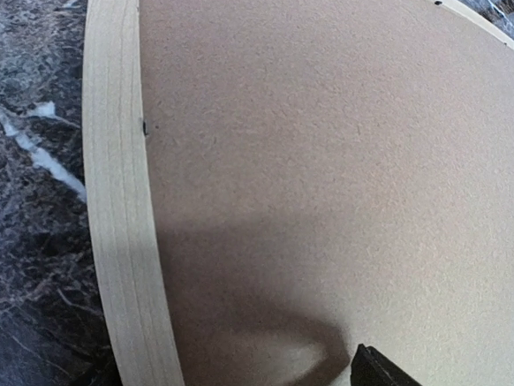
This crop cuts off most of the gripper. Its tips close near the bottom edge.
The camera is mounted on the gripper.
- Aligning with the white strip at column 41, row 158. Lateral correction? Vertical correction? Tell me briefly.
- About 7.2cm to the left and 6.6cm up.
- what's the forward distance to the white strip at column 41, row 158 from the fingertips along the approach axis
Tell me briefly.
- 3.0cm along the approach axis.
